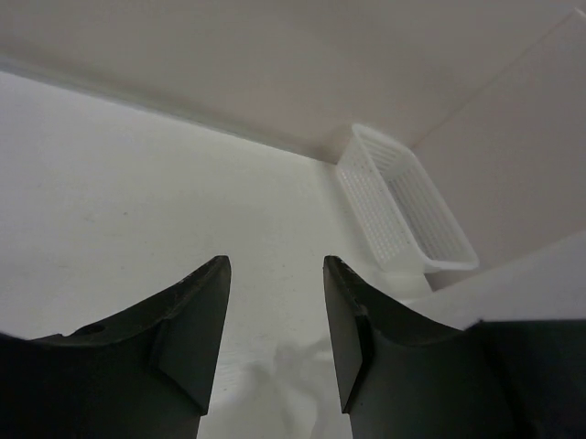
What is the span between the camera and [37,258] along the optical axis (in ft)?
1.128

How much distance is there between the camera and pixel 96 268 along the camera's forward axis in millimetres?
373

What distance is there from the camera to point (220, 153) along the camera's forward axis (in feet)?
1.980

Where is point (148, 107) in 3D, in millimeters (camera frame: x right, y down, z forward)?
(-217, -185, 561)

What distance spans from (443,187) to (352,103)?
31.8 cm

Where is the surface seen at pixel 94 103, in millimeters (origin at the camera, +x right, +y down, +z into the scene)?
(-269, -170, 496)

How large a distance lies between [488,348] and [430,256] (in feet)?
2.798

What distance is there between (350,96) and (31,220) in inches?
22.52

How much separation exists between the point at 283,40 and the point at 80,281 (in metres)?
0.447

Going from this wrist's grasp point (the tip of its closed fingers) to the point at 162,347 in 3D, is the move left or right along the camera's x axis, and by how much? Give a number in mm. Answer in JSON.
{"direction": "left", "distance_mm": 21}

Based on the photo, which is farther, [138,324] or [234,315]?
[234,315]

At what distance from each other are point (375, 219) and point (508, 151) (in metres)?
0.328

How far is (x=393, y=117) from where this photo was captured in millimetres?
793

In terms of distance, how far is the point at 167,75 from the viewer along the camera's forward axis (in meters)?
0.550

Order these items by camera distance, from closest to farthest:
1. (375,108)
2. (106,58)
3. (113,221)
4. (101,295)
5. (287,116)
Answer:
(101,295) → (113,221) → (106,58) → (287,116) → (375,108)

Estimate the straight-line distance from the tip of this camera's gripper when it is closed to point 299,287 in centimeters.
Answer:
39.7

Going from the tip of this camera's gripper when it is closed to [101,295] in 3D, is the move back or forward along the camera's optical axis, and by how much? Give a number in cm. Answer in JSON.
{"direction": "forward", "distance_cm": 21.1}

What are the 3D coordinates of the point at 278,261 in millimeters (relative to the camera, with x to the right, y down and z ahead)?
(-11, 56, 544)

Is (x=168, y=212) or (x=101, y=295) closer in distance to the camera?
(x=101, y=295)

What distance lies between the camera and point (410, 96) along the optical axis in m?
0.748

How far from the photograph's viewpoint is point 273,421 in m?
0.395

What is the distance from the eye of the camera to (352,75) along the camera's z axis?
2.154 feet

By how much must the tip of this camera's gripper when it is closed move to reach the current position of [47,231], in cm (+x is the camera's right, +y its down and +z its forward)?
(-24.1, -0.9, 21.4)

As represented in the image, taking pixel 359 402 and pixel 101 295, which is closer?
pixel 359 402

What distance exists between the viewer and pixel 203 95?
1.976 ft

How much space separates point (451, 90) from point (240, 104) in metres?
0.465

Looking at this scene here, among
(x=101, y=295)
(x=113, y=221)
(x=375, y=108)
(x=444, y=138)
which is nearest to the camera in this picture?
(x=101, y=295)
